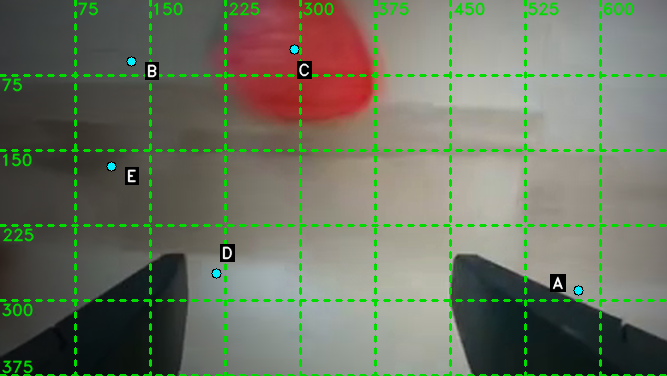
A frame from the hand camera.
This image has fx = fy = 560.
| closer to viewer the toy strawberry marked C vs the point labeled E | The toy strawberry marked C |
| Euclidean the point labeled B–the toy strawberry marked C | 6.8 centimetres |
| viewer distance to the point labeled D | 19.4 centimetres |
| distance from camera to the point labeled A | 20.2 centimetres |
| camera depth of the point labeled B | 18.6 centimetres |
